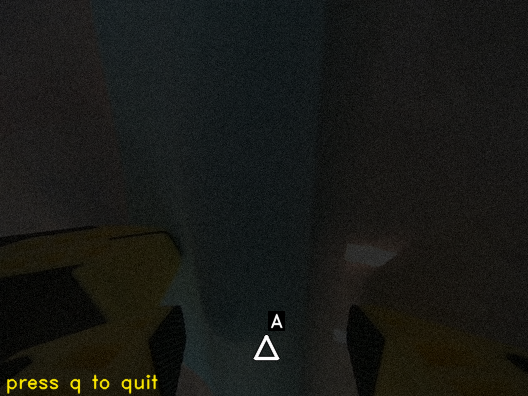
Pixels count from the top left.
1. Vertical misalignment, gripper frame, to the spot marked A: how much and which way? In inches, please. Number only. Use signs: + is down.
+1.4
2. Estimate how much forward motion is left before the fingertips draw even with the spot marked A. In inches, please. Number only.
0.8
